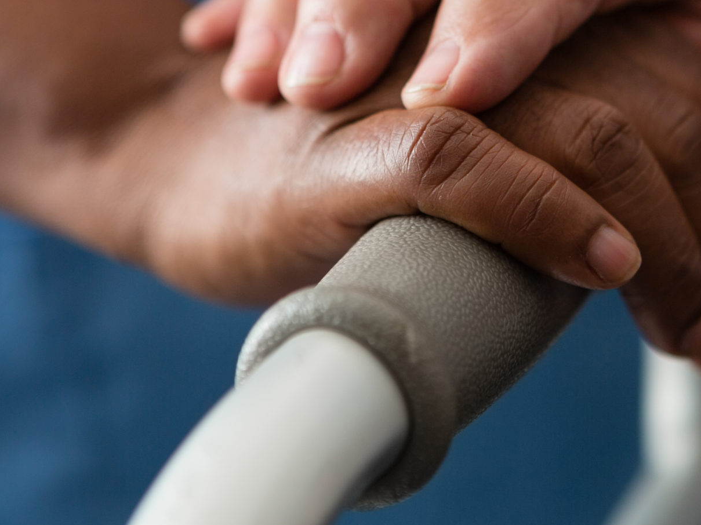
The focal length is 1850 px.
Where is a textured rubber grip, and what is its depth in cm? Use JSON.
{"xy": [427, 328], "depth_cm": 32.3}
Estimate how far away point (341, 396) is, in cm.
30.5
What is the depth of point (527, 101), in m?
0.397
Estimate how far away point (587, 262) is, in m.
0.368
